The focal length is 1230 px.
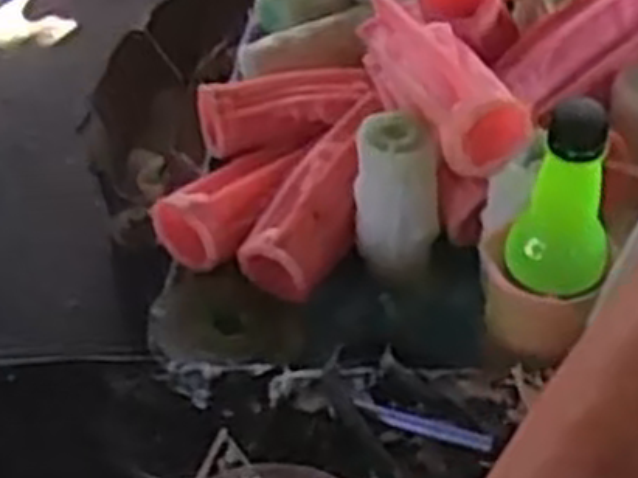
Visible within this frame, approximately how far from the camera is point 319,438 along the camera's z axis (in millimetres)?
693

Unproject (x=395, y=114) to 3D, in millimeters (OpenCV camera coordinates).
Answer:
(48, -78, 781)

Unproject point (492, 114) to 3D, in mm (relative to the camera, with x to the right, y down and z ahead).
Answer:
(102, -73, 723)

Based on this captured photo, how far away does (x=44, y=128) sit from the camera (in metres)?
2.157

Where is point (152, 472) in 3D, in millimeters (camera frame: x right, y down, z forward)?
(-93, 131, 687)

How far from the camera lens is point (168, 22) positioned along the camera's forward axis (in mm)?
1937

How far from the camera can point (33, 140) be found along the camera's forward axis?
2.125 meters

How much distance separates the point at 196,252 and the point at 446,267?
16.7 centimetres

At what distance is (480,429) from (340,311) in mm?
167

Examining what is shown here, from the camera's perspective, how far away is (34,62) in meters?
2.377

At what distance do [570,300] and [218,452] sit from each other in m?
0.215

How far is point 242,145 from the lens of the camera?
899 millimetres

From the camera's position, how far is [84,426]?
0.701 m

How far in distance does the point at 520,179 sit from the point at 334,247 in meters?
0.138

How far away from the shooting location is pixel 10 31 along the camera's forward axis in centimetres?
248.3

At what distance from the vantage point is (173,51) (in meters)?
1.951

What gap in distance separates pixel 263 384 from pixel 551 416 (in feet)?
1.340

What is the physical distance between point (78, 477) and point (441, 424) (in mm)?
204
